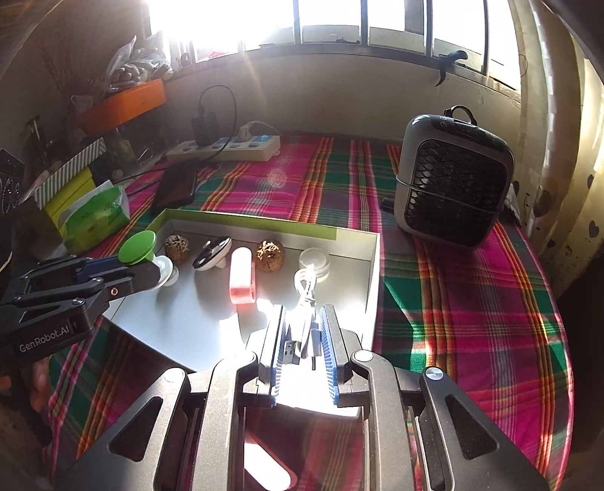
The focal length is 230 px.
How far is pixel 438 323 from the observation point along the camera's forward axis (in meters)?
0.166

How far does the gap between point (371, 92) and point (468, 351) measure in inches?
19.07

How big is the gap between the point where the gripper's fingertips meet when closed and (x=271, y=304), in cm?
6.6

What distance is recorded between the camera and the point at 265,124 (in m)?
0.442

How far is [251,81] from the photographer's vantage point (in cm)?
41.9

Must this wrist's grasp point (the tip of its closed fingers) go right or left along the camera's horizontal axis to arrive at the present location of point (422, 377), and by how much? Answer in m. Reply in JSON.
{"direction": "right", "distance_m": 0.042}

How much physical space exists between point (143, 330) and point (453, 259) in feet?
1.053

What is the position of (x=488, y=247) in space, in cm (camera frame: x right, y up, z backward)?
(23.9, 0.7, -22.3)

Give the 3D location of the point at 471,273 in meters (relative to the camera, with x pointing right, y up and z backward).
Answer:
(0.183, -0.021, -0.198)

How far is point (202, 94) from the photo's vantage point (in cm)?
44.5

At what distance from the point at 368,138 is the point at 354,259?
1.214ft

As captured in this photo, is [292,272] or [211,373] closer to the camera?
[211,373]

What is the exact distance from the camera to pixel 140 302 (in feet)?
0.633

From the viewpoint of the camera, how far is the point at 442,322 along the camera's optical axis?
0.167m

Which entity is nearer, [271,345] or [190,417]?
[190,417]

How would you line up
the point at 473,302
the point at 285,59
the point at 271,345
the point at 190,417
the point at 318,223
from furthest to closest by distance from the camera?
the point at 285,59 > the point at 318,223 > the point at 473,302 > the point at 271,345 > the point at 190,417

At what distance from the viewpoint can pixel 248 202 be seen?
0.970 ft

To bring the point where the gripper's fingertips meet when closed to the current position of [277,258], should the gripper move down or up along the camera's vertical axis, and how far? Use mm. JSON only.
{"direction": "up", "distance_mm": 32}

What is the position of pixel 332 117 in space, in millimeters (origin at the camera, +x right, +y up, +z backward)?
(72, 303, -451)

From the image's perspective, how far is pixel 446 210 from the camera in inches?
7.56

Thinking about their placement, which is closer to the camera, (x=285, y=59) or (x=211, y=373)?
(x=211, y=373)

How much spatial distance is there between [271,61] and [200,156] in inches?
10.55

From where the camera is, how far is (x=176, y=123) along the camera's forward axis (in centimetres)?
51.7

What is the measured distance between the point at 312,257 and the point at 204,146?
1.223 feet

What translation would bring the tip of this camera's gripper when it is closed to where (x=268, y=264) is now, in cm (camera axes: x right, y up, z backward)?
(-2.8, 2.7, -7.0)

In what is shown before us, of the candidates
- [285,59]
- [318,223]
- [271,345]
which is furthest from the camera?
[285,59]

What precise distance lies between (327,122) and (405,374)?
52.0 centimetres
